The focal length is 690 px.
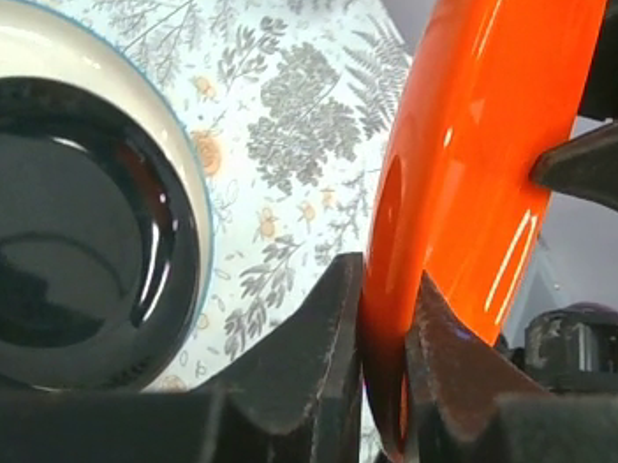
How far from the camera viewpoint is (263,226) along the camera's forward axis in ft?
1.566

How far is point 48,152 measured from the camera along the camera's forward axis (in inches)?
13.02

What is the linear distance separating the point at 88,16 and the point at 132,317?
0.621ft

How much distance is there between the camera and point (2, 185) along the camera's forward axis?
313 millimetres

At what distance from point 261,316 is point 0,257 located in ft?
0.601

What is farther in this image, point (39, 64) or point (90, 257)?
point (39, 64)

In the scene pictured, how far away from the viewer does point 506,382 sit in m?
0.080

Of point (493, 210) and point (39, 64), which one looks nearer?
point (493, 210)

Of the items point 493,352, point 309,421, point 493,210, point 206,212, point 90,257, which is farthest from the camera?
point 206,212

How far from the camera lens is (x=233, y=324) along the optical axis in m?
0.435

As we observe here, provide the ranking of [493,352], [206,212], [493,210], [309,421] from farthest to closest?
[206,212]
[493,210]
[493,352]
[309,421]

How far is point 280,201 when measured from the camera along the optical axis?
496mm

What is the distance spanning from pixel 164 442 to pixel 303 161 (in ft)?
1.631

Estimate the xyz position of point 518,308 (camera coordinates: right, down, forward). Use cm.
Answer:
(22.5, 8.3, 72.7)

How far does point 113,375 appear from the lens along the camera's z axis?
0.320m

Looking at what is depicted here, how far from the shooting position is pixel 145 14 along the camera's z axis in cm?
44.9

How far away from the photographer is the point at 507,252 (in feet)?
0.706

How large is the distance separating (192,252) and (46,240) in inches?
2.92

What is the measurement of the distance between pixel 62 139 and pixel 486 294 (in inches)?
8.66

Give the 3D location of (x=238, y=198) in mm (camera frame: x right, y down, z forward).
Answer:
(-46, -23, 467)

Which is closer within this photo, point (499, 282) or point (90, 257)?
point (499, 282)

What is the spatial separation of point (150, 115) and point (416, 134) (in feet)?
1.049

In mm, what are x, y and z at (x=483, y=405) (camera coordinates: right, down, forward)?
(18, 18, 72)
